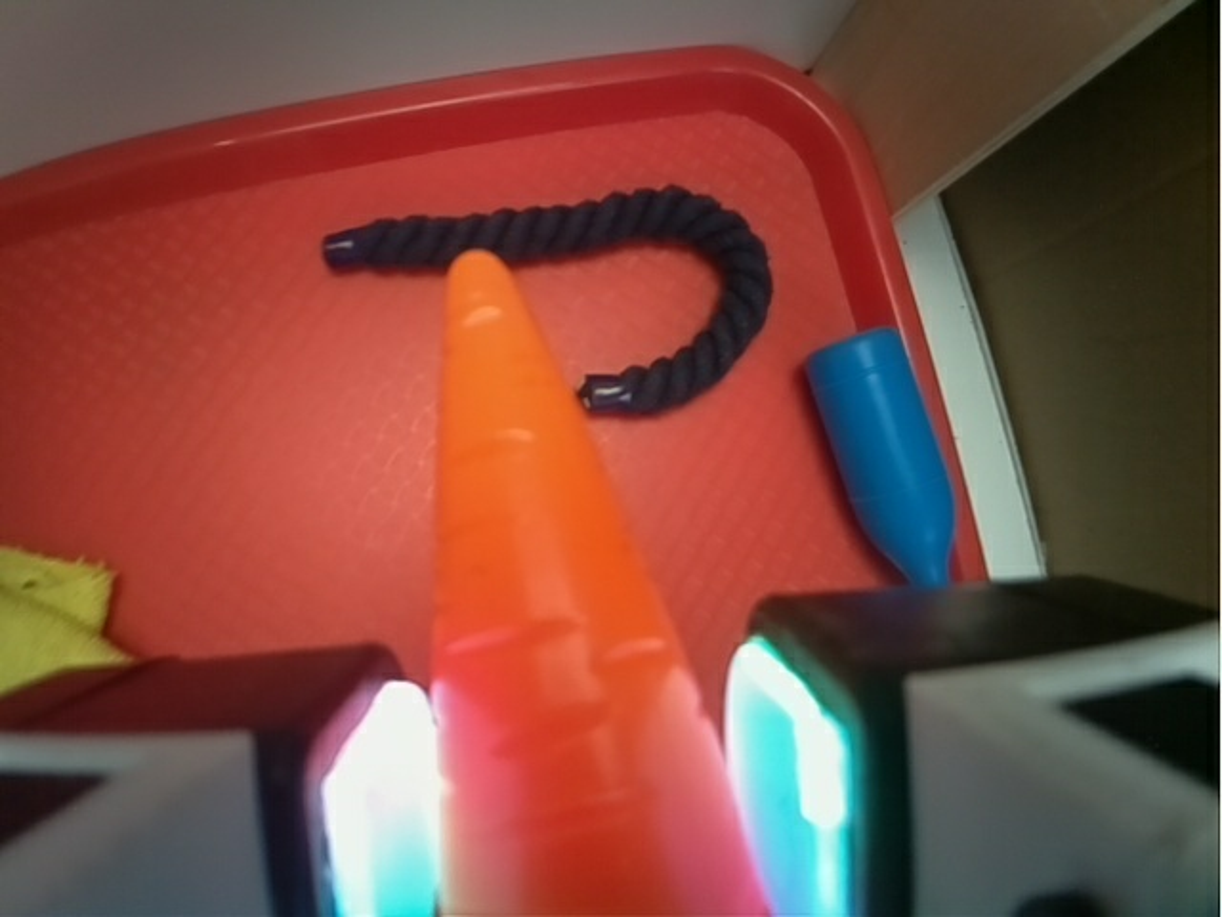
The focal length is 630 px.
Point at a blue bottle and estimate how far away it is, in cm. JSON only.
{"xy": [863, 383], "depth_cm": 21.7}
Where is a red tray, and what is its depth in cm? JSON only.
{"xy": [218, 411], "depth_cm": 21.1}
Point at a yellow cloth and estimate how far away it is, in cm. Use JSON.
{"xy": [52, 600], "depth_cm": 19.0}
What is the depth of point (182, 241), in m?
0.215
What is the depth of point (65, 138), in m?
0.198
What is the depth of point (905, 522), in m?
0.217
